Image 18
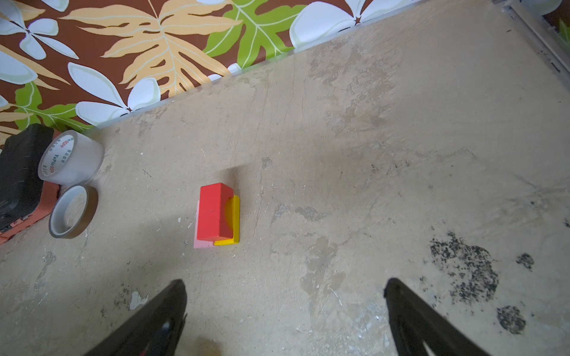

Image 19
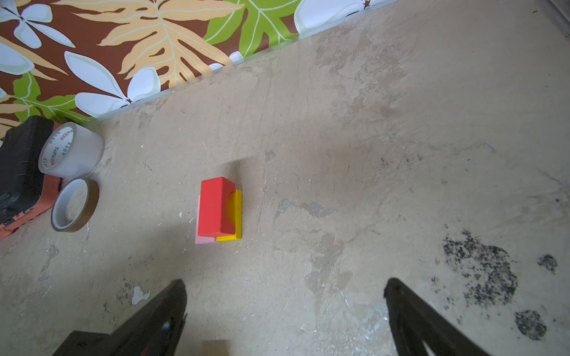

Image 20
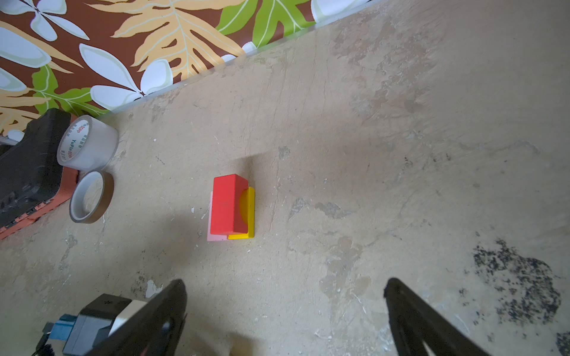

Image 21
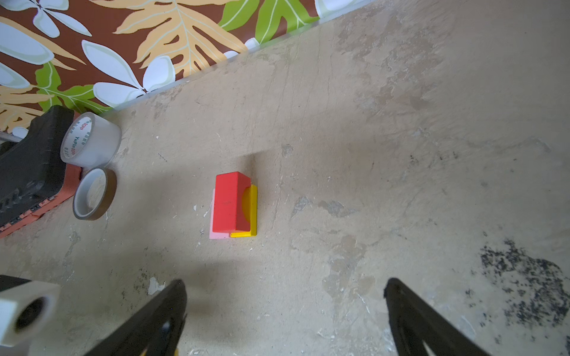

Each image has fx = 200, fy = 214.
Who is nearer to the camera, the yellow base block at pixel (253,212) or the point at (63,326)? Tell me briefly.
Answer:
The yellow base block at pixel (253,212), I think.
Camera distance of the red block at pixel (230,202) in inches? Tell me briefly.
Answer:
Looks like 8.5 inches.
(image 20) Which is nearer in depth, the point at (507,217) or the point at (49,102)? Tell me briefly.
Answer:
I'd say the point at (507,217).
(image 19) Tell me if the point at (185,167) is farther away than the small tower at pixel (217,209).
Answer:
yep
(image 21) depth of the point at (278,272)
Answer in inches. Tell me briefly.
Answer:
Looks like 8.7 inches.
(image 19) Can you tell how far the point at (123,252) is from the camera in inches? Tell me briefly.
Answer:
Depth: 11.8 inches.
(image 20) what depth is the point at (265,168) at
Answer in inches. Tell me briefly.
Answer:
The point at (265,168) sits about 10.5 inches away.
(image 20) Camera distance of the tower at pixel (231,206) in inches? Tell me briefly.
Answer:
That's 8.5 inches.
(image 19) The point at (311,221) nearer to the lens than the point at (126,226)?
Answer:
yep
